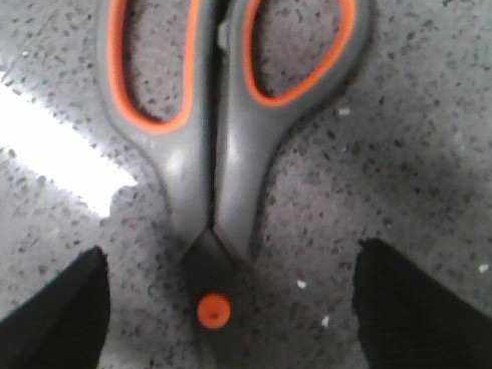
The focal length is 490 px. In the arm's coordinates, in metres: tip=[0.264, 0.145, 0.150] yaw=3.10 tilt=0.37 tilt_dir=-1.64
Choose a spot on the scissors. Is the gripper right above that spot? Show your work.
Scissors: at (209, 153)
Going straight down, the gripper lands at: (237, 255)
Offset right in the image ≈ -0.007 m
Offset up in the image ≈ 0.031 m
Image right, in the arm's axes = (cos(yaw), sin(yaw)) = (cos(3.10), sin(3.10)) = (-0.999, 0.042)
Image up, in the arm's axes = (-sin(yaw), cos(yaw)) = (-0.042, -0.999)
Move = offset right × image right + offset up × image up = -0.007 × (-0.999, 0.042) + 0.031 × (-0.042, -0.999) = (0.006, -0.031) m
New position = tip + move = (0.264, 0.145) + (0.006, -0.031) = (0.270, 0.114) m
Length of the move = √(0.006² + (-0.031)²) = 0.032 m
Lined up (within 0.02 m)? 0.032 ≥ 0.02, so no
